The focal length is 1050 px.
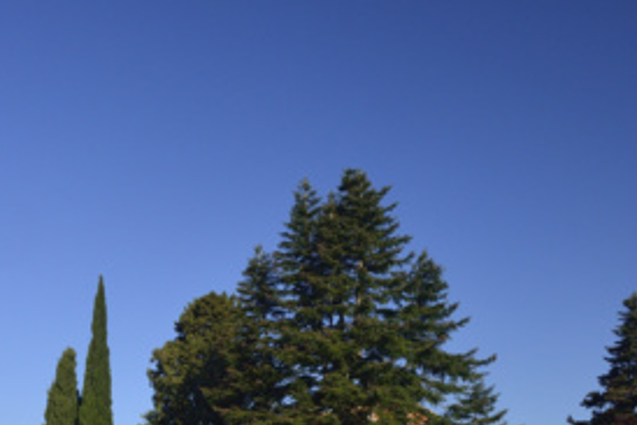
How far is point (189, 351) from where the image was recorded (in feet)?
158

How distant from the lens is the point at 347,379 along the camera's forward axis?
3741 cm

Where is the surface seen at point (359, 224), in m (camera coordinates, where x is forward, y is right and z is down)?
(40.68, 1.52, 0.50)

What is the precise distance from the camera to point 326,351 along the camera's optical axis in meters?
37.6

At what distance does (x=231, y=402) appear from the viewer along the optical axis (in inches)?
1707

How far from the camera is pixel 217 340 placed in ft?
154

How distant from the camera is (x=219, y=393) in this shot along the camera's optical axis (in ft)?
135

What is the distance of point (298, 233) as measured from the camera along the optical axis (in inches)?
1620

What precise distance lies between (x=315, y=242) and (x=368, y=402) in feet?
22.3

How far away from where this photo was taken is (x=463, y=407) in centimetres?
4058

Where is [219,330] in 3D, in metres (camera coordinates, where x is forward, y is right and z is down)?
(47.67, -4.54, 5.47)

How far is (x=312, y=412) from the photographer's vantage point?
37.5 meters

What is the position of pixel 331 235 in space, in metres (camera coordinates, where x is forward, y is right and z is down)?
(40.21, 0.45, 0.93)
